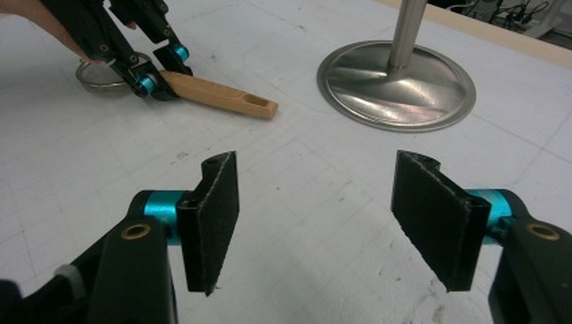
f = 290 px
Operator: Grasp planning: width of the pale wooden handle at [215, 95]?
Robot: around 0.7 in
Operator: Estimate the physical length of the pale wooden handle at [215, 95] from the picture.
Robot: around 4.0 in
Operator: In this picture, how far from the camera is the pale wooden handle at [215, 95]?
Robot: around 9.9 in
